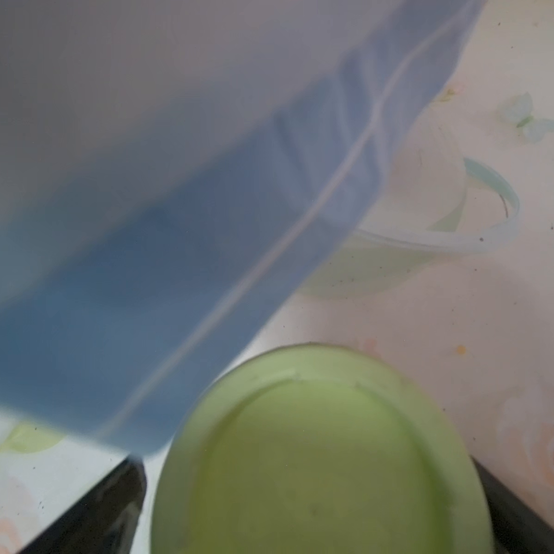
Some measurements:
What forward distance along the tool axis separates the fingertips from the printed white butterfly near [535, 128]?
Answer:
~0.213 m
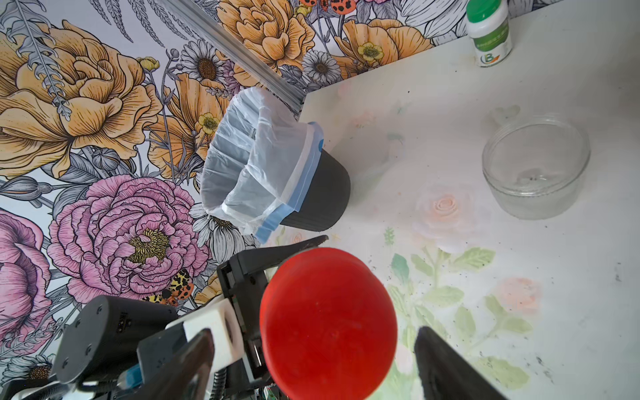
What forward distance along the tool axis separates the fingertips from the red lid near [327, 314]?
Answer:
~0.008 m
